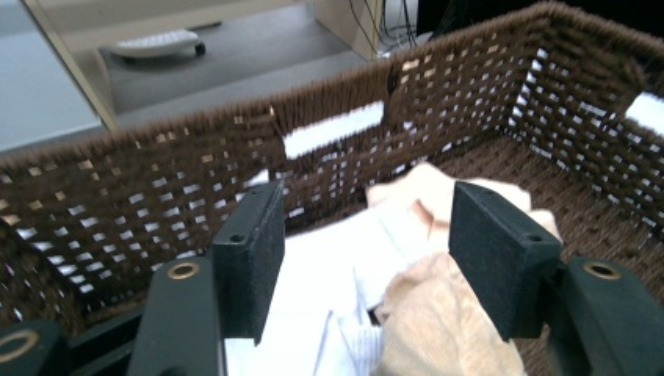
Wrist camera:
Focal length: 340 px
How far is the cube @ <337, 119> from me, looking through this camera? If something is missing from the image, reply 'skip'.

skip

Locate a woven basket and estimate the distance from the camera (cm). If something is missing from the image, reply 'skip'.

<143, 188>, 18.4 cm

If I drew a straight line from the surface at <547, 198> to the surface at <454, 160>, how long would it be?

7.9 cm

